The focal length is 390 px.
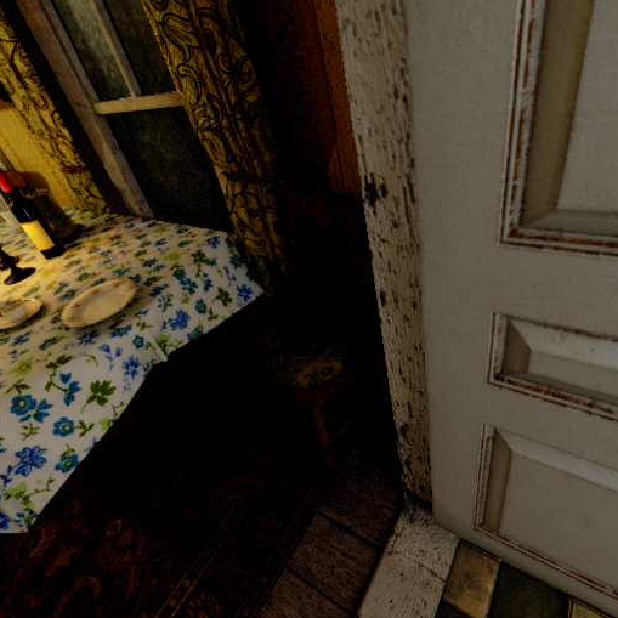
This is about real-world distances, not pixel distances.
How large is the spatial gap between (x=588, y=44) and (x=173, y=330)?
5.00 feet

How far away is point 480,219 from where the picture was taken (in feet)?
2.09

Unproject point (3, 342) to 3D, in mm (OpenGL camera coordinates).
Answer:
(-1188, -129, -1540)

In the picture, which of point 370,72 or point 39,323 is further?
point 39,323

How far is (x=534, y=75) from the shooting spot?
494mm

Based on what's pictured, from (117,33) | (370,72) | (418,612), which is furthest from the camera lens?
(117,33)

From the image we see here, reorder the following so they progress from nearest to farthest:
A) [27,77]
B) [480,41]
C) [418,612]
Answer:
[480,41] < [418,612] < [27,77]

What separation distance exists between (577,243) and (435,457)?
0.82 m

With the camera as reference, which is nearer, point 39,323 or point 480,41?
point 480,41

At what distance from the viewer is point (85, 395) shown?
140 centimetres

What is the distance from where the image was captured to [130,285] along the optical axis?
161 centimetres

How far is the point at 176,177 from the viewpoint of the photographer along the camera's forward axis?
220cm

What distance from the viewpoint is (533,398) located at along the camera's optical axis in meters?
0.82

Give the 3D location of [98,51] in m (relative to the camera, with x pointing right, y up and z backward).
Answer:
(-1.04, 1.28, -1.90)

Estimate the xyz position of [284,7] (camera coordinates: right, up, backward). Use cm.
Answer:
(-8, 97, -121)

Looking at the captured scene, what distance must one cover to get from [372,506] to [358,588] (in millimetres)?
284

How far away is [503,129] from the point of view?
53cm

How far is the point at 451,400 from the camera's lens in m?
0.98

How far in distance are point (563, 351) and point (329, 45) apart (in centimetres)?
112

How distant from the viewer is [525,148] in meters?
0.55

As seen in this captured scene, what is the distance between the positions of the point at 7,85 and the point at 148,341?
5.96ft

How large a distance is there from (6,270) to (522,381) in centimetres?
246

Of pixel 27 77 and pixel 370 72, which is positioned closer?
pixel 370 72
